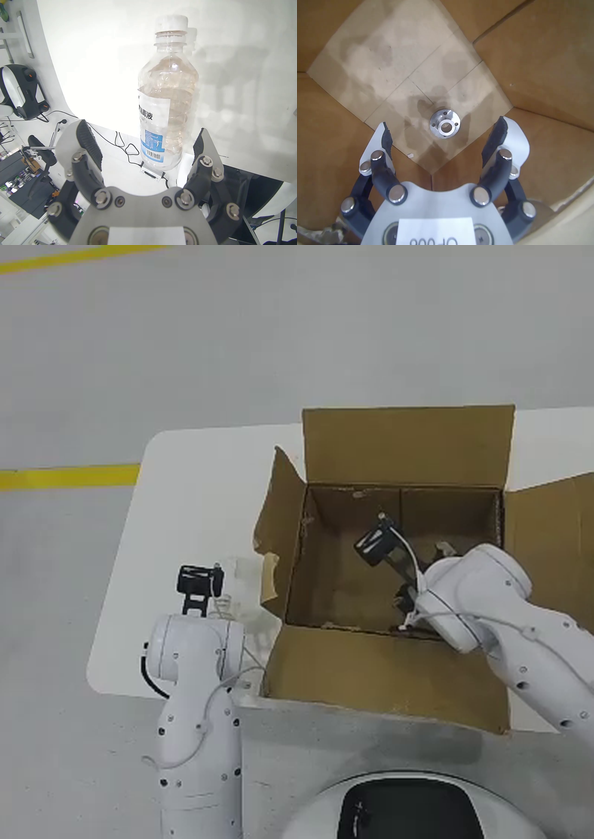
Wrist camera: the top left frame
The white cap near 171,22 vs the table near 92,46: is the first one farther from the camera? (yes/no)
No
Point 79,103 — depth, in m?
0.266 metres
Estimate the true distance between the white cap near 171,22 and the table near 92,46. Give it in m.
0.153 metres
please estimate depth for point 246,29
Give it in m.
0.097 metres
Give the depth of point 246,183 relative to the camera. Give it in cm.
55.1 centimetres
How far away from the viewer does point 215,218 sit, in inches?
2.4 inches
